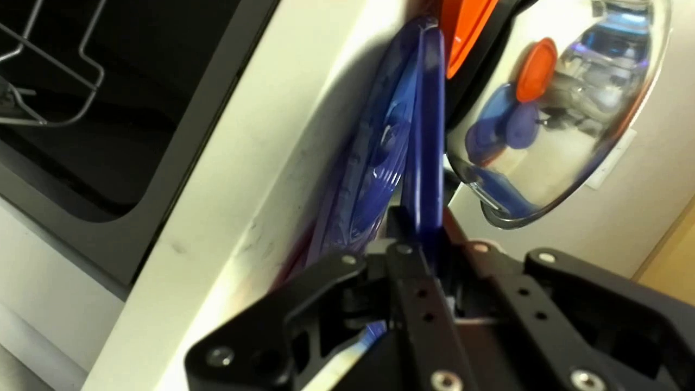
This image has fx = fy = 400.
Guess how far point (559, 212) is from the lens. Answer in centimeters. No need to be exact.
76 cm

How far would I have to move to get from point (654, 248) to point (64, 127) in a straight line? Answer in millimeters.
882 mm

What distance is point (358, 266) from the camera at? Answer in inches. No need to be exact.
5 in

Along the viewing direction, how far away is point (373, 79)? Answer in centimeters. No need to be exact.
22 cm

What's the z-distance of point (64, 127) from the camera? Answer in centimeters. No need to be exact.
31 cm

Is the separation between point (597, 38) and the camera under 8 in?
no

